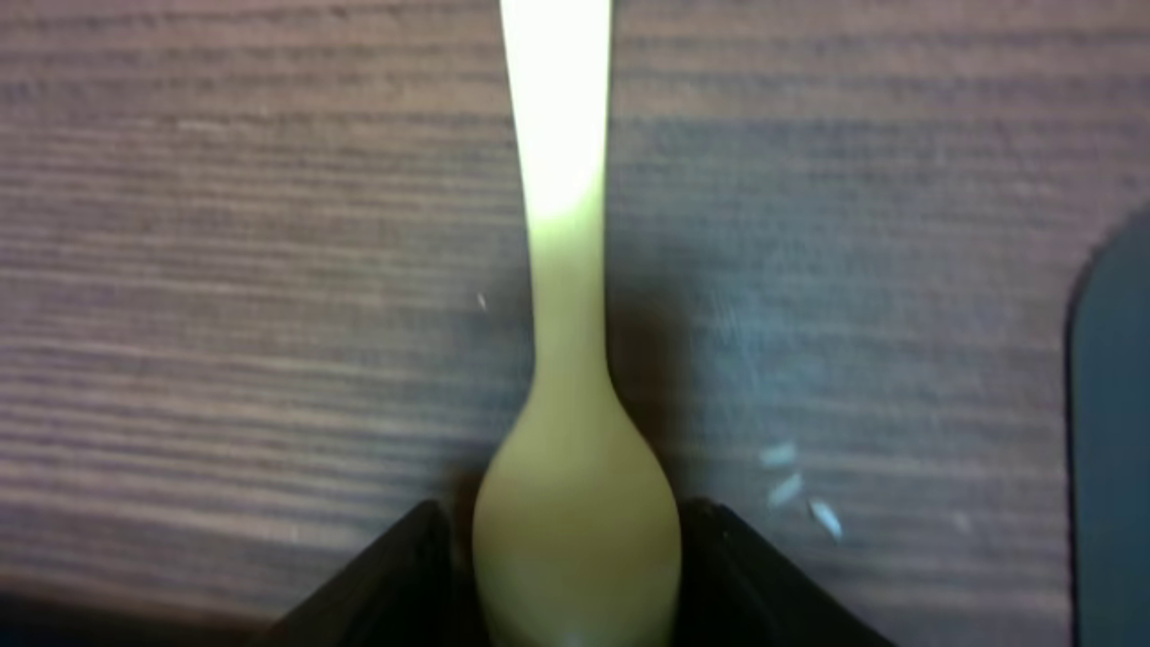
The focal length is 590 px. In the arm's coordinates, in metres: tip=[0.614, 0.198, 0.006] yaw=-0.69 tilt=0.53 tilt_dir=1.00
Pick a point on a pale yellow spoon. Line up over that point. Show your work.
Pale yellow spoon: pixel (575, 522)
Where the gripper would land: (568, 534)
Gap right in the picture ≈ 0.002 m
Gap up in the picture ≈ 0.004 m
Picture right, in the arm's axes = (cos(yaw), sin(yaw)) = (cos(-0.69), sin(-0.69)) = (0.771, -0.637)
Picture up, in the arm's axes = (-sin(yaw), cos(yaw)) = (0.637, 0.771)
Move = gap right × picture right + gap up × picture up = 0.002 × (0.771, -0.637) + 0.004 × (0.637, 0.771) = (0.004, 0.002) m
Target = tip + move = (0.614, 0.198) + (0.004, 0.002) = (0.618, 0.200) m
Distance to move = √(0.004² + 0.002²) = 0.004 m
Lined up before the move (within 0.02 m)? 0.004 < 0.02, so yes
